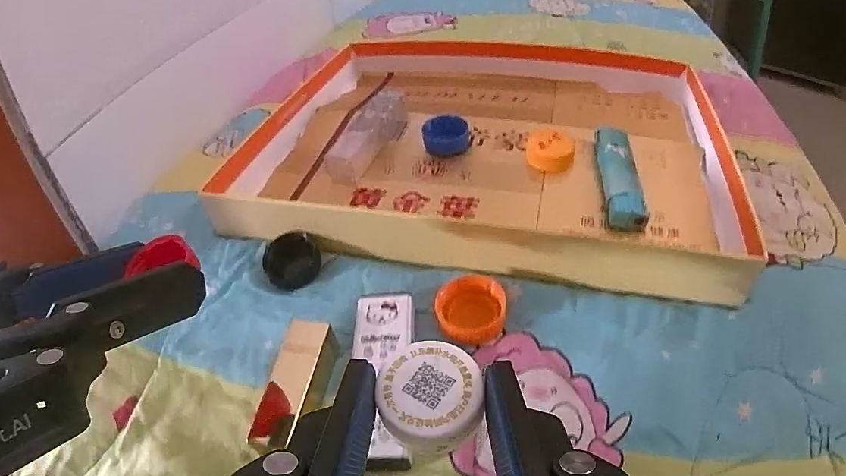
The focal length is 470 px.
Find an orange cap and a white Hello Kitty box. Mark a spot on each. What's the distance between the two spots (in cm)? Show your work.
Orange cap: at (471, 307), depth ≈ 20.7 cm
White Hello Kitty box: at (383, 325), depth ≈ 19.7 cm
Offset across the image ≈ 3.8 cm
Depth offset = 20.7 − 19.7 = 1.0 cm
Total distance = √(offset across the image² + depth offset²) = √(3.8² + 1.0²) = 3.9 cm
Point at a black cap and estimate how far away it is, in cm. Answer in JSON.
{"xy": [291, 258], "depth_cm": 23.1}
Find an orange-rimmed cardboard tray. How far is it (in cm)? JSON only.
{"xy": [480, 256], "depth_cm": 21.7}
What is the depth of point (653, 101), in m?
0.331
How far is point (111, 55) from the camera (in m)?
0.260
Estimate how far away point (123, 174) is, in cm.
29.4
